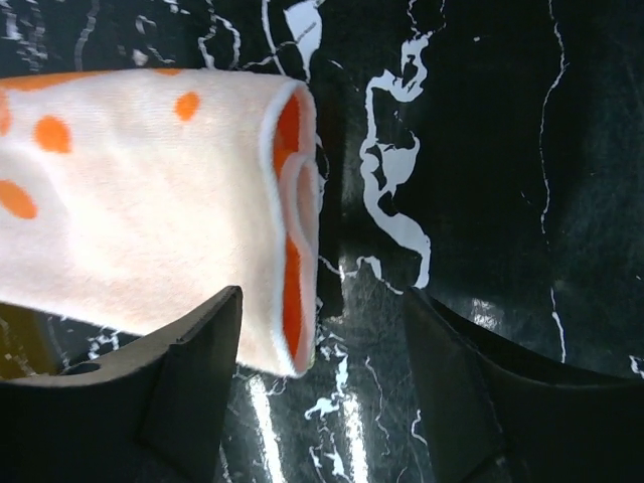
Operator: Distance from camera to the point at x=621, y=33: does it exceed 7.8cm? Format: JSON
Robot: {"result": true}
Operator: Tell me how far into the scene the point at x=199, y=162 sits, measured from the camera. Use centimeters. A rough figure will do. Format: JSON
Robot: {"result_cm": 15}
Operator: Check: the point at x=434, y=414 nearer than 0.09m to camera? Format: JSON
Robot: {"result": false}
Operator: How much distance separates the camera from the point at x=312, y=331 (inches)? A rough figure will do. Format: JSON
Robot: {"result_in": 7}
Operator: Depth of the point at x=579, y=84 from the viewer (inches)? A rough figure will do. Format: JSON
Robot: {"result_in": 5}
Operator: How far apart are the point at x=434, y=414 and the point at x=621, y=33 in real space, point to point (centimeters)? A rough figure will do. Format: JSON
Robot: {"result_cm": 13}
